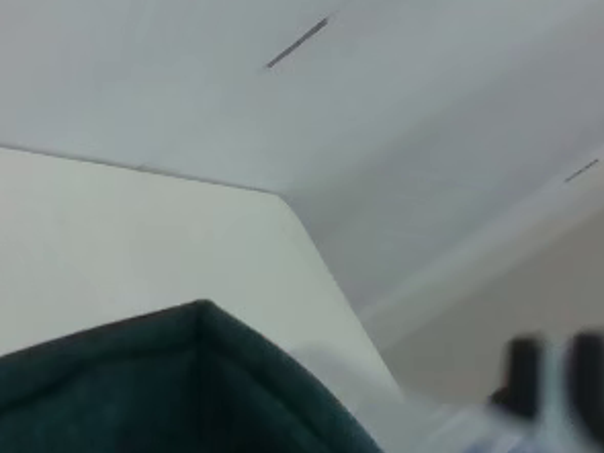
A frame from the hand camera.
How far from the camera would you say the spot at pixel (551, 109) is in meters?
1.067 metres
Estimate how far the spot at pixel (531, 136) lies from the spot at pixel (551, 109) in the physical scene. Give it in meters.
0.050 metres
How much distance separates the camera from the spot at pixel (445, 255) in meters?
1.388 metres
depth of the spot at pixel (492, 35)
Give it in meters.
0.837 metres
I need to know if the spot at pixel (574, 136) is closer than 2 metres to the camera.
yes
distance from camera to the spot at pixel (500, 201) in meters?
1.287 metres
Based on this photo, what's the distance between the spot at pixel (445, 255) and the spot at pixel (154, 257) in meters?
0.723 metres
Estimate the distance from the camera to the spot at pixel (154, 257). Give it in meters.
0.707 metres
